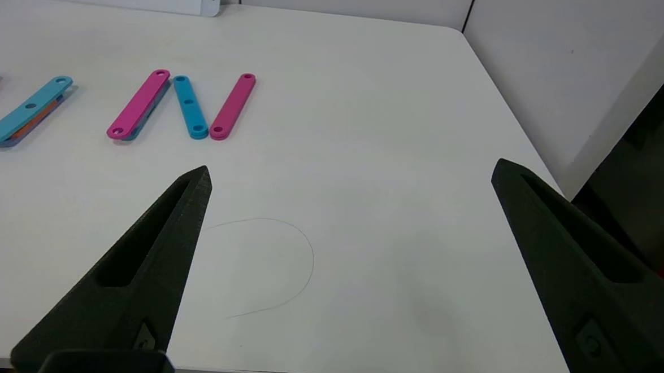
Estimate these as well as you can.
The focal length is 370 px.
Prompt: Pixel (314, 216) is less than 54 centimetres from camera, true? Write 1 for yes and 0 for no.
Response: 1

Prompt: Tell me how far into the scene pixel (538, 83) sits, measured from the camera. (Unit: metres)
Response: 0.436 metres

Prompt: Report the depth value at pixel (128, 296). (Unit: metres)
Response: 0.074 metres

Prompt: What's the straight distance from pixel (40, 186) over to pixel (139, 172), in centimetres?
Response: 7.3 centimetres

